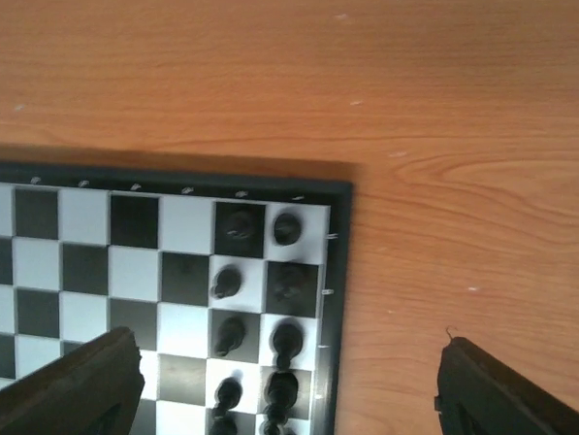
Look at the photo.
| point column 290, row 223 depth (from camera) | 205 millimetres. |
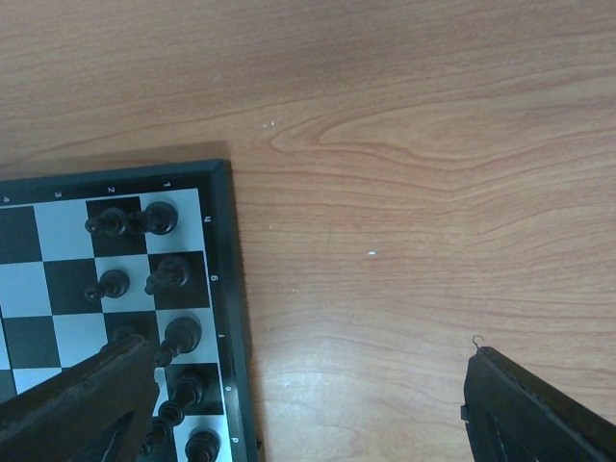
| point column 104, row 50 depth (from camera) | 207 millimetres. |
